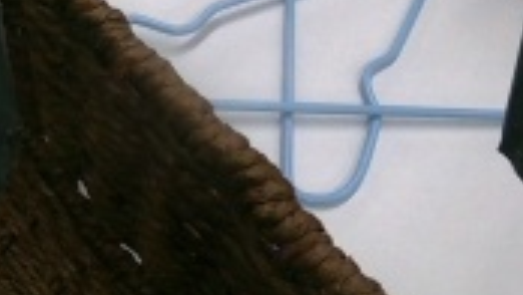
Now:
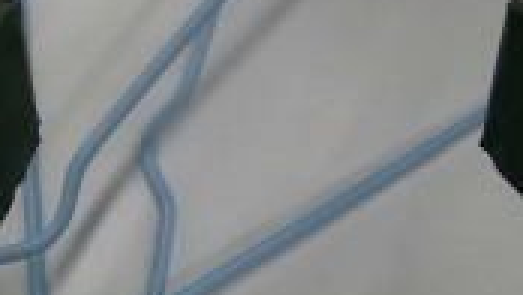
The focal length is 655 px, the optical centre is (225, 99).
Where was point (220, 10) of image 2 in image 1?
[421, 8]
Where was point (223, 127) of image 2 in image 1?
[417, 77]
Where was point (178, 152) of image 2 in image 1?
[385, 83]
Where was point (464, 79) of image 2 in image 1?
out of view
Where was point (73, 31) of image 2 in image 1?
out of view
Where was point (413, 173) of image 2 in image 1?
out of view
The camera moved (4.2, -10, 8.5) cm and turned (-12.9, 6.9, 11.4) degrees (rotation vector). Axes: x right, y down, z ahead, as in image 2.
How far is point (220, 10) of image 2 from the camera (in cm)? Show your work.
Same point in image 1: (421, 8)
Lens distortion: small
Without the rotation = (421, 8) rotated by (12.9, -6.9, -11.4) degrees = (310, -176)
Shift in y = -176 - 10 = -186 px
Pixels from centre = -176 - 99 = -275 px
Depth = (focal length * move down - pixels from centre * move ahead) / shift = (655 * (-10) - (-275) * 8.5) / (-186) = (-6550 - (-2337.5)) / (-186) = -4212.5 / (-186) = 22.6 cm
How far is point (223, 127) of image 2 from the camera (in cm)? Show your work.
Same point in image 1: (417, 77)
Lens distortion: small
Without the rotation = (417, 77) rotated by (12.9, -6.9, -11.4) degrees = (317, -102)
Shift in y = -102 - 127 = -229 px
Pixels from centre = -102 - 99 = -201 px
Depth = (focal length * move down - pixels from centre * move ahead) / shift = (655 * (-10) - (-201) * 8.5) / (-229) = (-6550 - (-1708.5)) / (-229) = -4841.5 / (-229) = 21.1 cm
